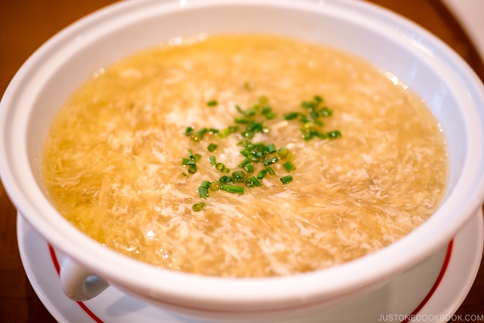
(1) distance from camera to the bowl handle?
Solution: 26.9 centimetres
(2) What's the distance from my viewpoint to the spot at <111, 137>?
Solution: 37.0 centimetres
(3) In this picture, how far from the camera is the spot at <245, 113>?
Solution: 39.4 centimetres
